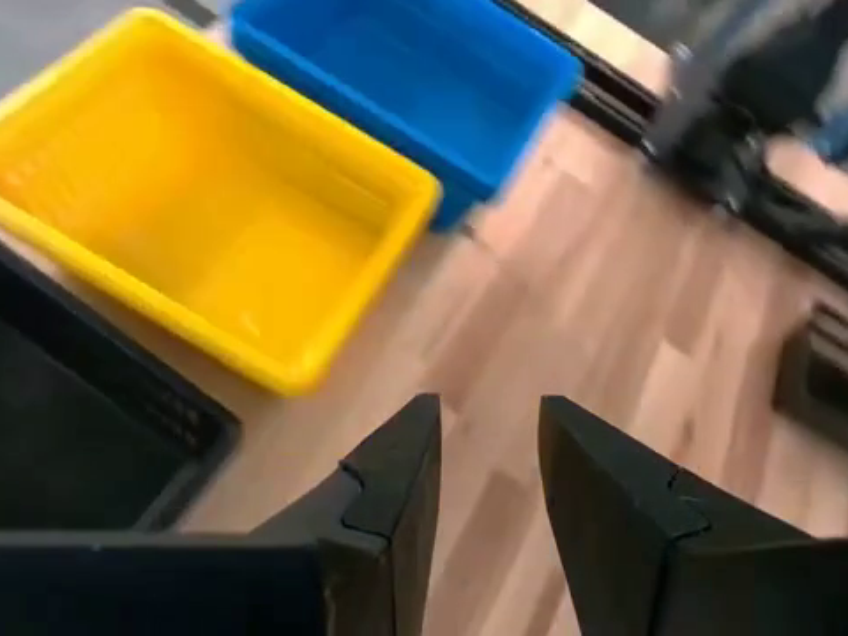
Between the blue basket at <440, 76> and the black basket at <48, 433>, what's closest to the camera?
The black basket.
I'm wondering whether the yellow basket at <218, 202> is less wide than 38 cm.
yes
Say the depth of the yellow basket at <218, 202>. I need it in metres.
Depth: 0.293 m.
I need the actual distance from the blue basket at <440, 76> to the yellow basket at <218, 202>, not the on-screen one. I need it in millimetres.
roughly 168 mm
